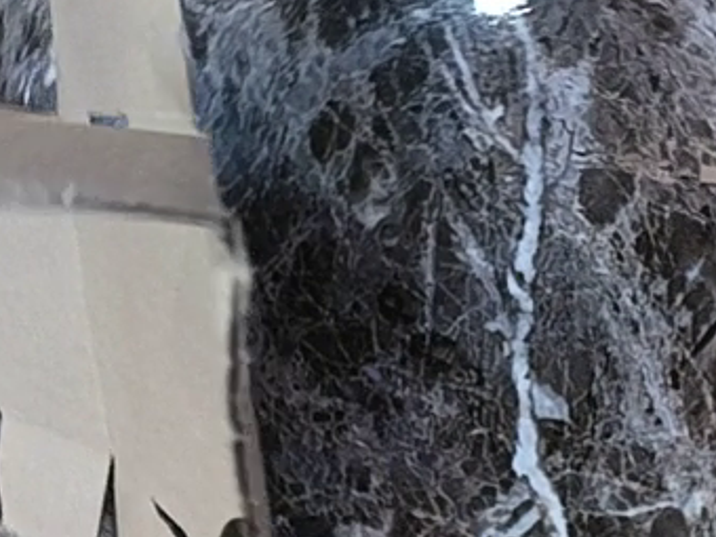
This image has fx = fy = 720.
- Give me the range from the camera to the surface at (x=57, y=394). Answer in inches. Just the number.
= 9.0
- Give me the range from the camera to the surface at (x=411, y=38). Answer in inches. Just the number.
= 8.4
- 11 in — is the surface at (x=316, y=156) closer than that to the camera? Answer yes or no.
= yes
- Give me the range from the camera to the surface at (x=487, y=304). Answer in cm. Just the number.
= 20.2
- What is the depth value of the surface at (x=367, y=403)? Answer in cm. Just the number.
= 21.0
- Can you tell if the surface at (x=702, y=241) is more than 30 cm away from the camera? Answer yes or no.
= no
